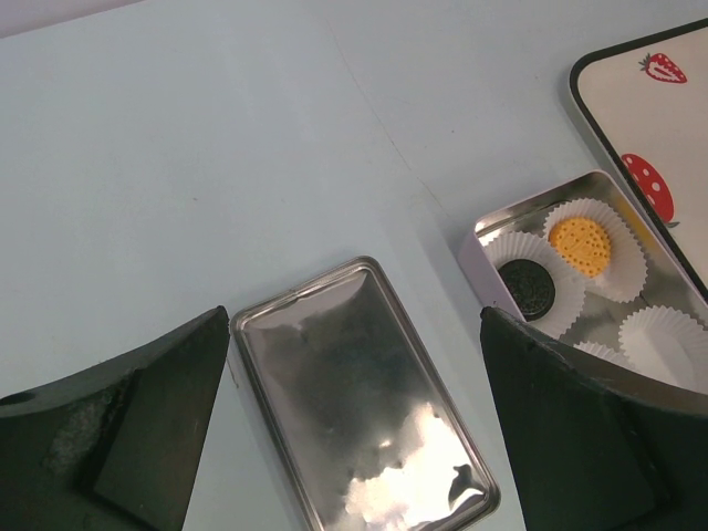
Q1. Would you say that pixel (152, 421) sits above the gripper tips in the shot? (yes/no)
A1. No.

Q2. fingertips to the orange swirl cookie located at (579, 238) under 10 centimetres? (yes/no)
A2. No.

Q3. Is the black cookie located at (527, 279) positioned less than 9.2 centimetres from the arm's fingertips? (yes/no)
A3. No.

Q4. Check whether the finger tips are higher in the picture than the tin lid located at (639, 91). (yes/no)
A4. No.

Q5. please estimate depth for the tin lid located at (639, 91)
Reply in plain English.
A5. Somewhere near 39.2 centimetres.

